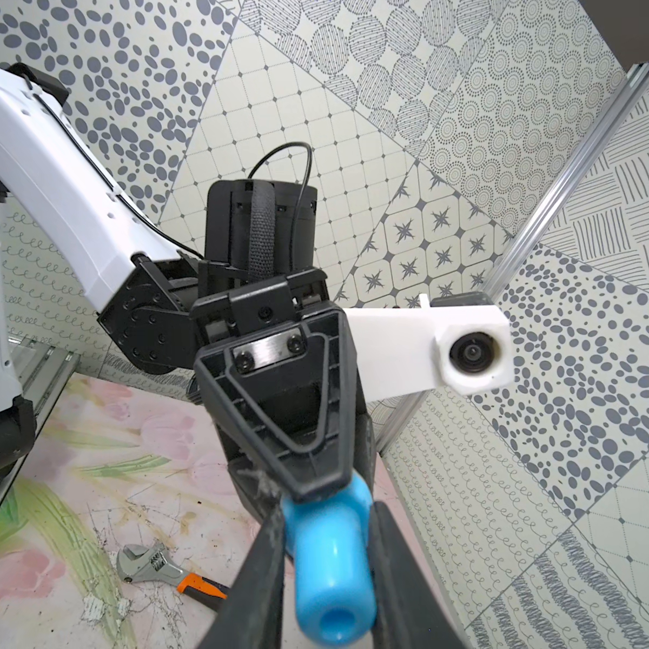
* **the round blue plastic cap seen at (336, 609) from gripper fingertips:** 2.2 centimetres
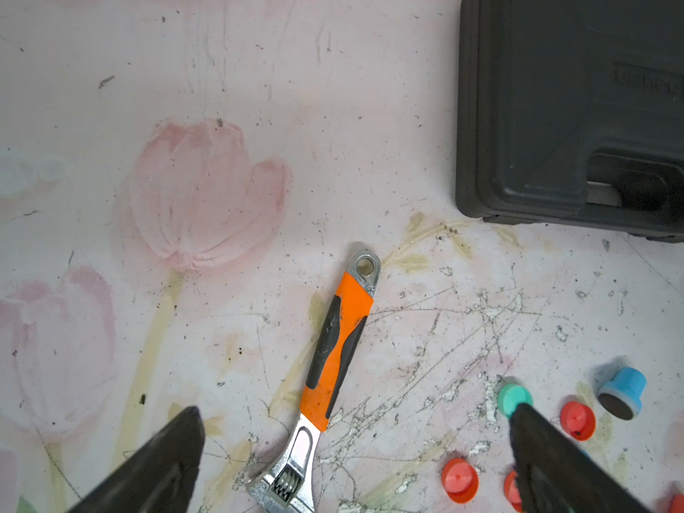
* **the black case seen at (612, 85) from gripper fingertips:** 26.7 centimetres
